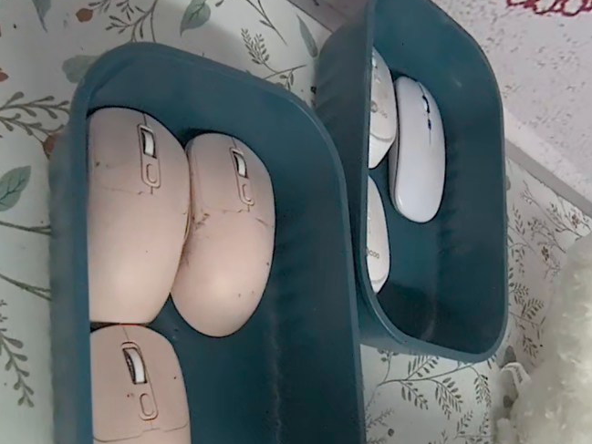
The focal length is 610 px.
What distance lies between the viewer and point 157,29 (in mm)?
392

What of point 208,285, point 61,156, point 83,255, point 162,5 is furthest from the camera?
point 162,5

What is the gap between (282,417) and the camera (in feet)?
1.229

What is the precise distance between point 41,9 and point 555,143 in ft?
1.812

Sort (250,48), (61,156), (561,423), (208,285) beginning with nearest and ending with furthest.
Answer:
(61,156) → (208,285) → (250,48) → (561,423)

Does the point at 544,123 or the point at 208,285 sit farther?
the point at 544,123

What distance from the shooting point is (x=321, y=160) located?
375 mm

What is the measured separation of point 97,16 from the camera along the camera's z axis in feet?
1.207

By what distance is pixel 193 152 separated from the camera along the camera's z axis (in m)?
0.360

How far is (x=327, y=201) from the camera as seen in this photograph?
0.378 meters

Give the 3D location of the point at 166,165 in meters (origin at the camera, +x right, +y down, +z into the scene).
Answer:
(-0.069, -0.026, 0.333)

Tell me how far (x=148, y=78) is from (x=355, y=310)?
6.33 inches

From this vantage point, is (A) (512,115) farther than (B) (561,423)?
Yes

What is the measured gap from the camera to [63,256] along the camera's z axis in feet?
0.908

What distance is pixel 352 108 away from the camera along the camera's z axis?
1.358ft

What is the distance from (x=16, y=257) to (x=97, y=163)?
2.31 inches

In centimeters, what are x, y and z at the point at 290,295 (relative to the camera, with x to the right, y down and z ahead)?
(-0.4, 4.6, 38.8)

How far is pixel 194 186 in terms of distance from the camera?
0.352 metres

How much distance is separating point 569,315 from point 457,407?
11.8 cm

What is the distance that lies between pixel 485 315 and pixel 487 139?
0.141 metres

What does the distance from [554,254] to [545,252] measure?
0.020 meters

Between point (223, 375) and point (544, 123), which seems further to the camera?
point (544, 123)

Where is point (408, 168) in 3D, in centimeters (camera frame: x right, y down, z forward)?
(8.8, -3.7, 49.3)
